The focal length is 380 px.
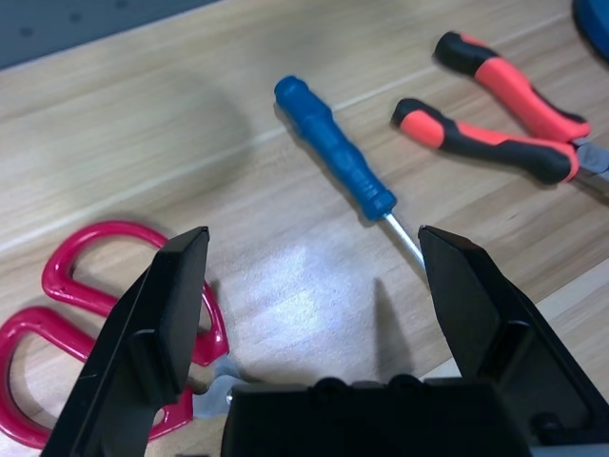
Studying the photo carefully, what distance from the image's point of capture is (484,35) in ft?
0.768

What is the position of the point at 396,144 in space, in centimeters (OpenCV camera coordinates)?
(5.0, -4.7, 20.4)

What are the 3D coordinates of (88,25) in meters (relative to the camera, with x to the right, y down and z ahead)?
(-0.117, -0.111, 0.202)

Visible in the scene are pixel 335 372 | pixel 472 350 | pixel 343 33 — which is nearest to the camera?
pixel 472 350

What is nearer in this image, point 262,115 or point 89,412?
point 89,412

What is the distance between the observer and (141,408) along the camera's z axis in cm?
8.1

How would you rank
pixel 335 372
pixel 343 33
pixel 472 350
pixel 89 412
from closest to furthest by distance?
pixel 89 412 → pixel 472 350 → pixel 335 372 → pixel 343 33

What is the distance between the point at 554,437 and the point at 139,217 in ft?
0.568

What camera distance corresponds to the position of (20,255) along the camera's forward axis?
0.169 meters

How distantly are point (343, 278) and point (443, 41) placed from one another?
154 mm

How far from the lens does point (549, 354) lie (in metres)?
0.074

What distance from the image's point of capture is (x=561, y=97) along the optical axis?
22.2 cm

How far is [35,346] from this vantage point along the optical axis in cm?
15.7

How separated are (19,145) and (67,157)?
2.5 centimetres

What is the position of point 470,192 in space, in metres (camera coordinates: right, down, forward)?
(0.088, -0.020, 0.197)

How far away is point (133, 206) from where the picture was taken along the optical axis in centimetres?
18.1

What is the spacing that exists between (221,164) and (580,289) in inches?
7.46

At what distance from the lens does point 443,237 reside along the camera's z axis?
0.382 ft

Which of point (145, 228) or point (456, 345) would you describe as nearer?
point (456, 345)

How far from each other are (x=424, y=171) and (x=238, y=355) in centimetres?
13.1

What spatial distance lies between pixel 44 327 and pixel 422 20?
265 mm

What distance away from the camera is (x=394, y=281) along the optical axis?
0.177 metres

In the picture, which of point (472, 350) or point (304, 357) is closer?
point (472, 350)
